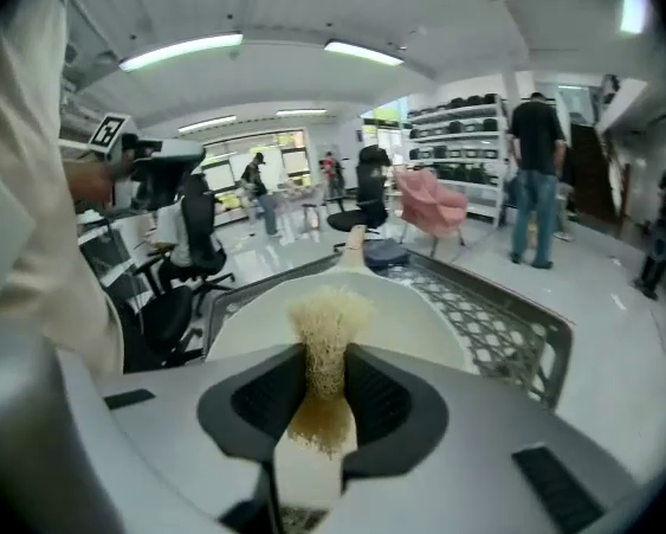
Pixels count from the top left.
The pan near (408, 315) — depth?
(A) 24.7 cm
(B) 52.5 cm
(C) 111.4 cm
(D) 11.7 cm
(A)
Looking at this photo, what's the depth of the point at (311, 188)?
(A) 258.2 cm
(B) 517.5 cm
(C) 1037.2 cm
(A)
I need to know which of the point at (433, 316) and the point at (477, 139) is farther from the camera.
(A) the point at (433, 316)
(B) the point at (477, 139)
(B)
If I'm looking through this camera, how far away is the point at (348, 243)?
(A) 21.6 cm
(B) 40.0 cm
(B)
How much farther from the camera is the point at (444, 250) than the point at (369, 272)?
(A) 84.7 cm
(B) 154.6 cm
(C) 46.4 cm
(B)
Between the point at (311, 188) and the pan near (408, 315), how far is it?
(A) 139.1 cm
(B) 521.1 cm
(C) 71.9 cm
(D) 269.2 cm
(D)
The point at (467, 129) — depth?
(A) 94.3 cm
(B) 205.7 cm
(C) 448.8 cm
(B)
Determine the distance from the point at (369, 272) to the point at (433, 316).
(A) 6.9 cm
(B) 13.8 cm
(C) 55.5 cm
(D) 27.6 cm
(B)
